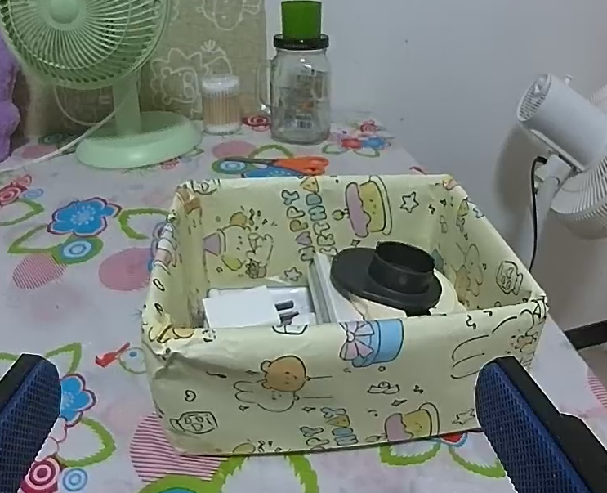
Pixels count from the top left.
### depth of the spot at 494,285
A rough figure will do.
0.28 m

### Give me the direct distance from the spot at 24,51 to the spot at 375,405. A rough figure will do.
0.54 m

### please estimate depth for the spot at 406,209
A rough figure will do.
0.36 m

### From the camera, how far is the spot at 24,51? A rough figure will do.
0.50 m

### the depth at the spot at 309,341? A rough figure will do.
0.21 m

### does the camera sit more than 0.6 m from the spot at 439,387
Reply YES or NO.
NO

